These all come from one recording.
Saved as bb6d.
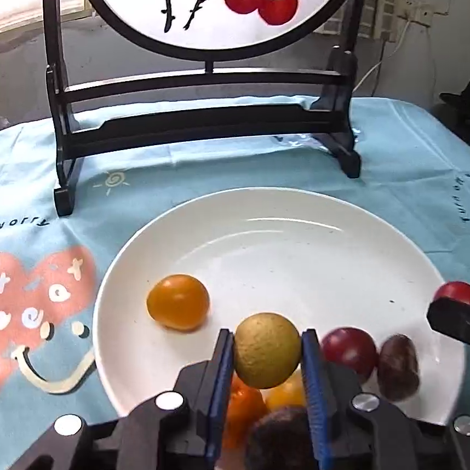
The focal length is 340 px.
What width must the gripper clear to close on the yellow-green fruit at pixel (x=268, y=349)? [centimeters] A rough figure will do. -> 2 centimeters.
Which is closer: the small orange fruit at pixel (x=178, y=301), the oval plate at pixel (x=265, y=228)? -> The small orange fruit.
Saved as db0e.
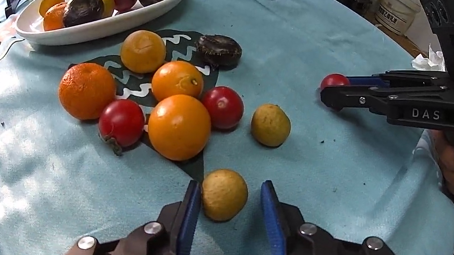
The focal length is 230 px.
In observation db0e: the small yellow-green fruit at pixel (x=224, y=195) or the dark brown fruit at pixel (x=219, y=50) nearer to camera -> The small yellow-green fruit.
